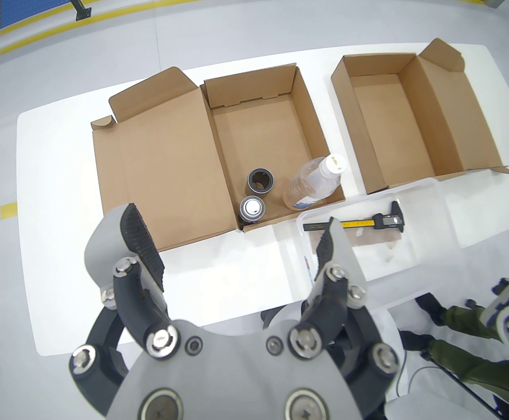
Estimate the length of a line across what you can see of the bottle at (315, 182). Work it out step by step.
Actual span ≈ 6.1 cm
Edge pixels: (305, 164), (324, 198)
Apparent span = √((324 - 305)² + (198 - 164)²) = 39 px
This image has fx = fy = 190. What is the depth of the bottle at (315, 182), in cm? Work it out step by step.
Distance from the camera = focal length × actual span / apparent span = 190 × 6.1 / 39 = 29.7 cm
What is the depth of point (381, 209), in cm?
43.3
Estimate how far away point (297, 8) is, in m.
1.482
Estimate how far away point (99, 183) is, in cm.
40.9
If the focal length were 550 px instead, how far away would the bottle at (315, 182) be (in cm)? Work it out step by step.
Distance from the camera = focal length × actual span / apparent span = 550 × 6.1 / 39 = 86.0 cm
